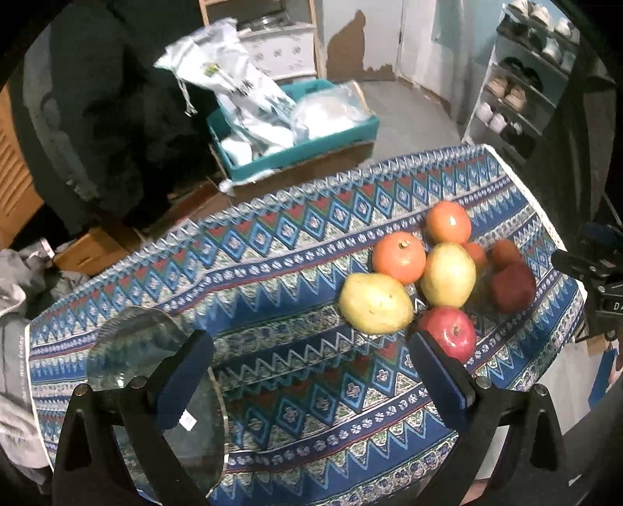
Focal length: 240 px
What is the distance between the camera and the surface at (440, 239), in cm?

27.3

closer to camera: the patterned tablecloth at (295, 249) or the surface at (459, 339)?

surface at (459, 339)

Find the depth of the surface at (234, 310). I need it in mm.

245

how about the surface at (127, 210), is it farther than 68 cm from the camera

nope

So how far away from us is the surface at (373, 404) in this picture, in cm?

21.1

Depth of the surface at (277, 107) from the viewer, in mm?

425

